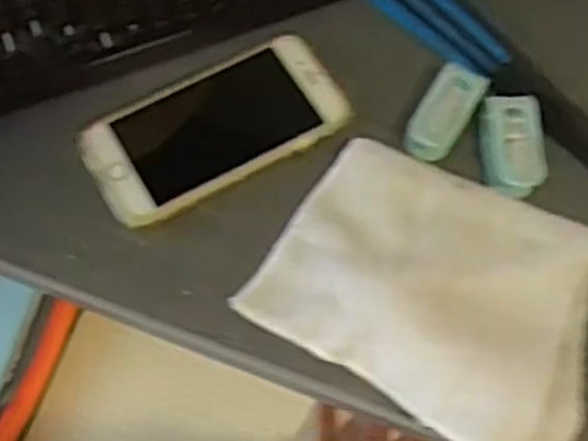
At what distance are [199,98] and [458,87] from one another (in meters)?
0.141

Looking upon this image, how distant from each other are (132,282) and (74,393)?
156 millimetres

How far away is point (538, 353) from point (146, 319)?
19.0 cm

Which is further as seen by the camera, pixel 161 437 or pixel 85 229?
pixel 161 437

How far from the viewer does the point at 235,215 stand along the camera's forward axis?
0.441 meters

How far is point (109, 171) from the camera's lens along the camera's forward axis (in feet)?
1.443

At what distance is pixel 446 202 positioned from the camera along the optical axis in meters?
0.434

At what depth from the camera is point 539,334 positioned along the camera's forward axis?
1.335ft

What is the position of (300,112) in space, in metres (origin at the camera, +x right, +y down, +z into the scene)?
(0.004, -0.059, 0.460)

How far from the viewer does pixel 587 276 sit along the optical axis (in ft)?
1.387

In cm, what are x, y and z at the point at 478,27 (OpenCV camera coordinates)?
(10.6, -11.0, 48.5)

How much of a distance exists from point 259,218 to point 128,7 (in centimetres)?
14.9

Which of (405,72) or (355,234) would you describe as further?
(405,72)

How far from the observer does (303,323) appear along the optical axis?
413mm

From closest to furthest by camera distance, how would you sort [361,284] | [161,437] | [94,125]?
1. [361,284]
2. [94,125]
3. [161,437]

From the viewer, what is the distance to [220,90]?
46.8 cm

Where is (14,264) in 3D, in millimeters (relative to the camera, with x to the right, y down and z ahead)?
(-142, 22, 424)

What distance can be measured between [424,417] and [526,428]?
4.5 cm

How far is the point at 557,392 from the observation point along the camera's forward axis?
15.22 inches

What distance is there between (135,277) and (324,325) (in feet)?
0.327

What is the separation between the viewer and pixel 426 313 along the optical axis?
0.405 meters

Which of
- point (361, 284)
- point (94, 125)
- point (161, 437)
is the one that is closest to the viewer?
point (361, 284)

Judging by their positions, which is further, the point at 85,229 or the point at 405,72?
the point at 405,72
